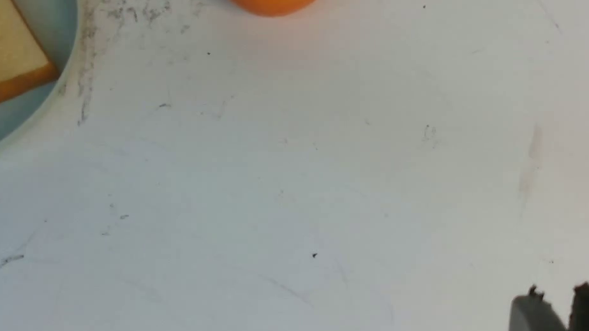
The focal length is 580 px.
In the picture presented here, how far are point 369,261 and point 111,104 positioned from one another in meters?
0.185

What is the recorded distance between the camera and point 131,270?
33.4cm

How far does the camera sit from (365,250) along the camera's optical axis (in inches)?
13.49

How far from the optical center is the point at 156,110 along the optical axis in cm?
36.8

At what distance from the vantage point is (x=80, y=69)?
375 millimetres

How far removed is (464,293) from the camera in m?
0.336

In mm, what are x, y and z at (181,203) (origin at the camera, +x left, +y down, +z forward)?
(67, 23, 348)

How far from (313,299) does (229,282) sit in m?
0.049

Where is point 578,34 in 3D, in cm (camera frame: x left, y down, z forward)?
(-20.0, -9.3, 40.3)

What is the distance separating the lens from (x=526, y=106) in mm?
382

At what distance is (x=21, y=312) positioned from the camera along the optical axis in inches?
12.76

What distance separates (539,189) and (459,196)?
0.054 meters

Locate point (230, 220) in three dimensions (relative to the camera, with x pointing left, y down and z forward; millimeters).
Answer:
(38, 33, 346)

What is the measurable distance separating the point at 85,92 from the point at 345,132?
162mm

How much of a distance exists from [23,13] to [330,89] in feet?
0.640

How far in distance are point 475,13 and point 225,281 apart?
250 millimetres

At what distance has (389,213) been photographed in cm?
35.1

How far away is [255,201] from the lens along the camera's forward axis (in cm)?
35.1
